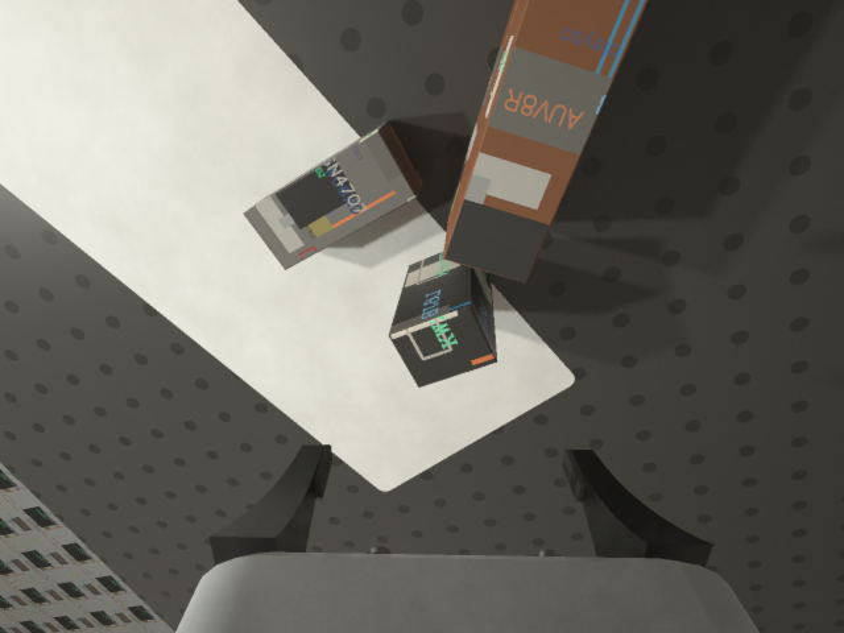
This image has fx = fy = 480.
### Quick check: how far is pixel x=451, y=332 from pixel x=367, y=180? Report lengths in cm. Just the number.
9

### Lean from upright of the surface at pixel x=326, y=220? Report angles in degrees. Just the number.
90

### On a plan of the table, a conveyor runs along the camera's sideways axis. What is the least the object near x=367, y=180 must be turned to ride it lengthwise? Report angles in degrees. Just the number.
30

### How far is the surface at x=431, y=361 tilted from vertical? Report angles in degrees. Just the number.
90

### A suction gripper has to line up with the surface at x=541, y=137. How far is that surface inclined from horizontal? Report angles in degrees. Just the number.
0

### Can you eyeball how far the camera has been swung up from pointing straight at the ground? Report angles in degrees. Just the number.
30

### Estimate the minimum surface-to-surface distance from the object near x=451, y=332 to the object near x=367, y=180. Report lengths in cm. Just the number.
4

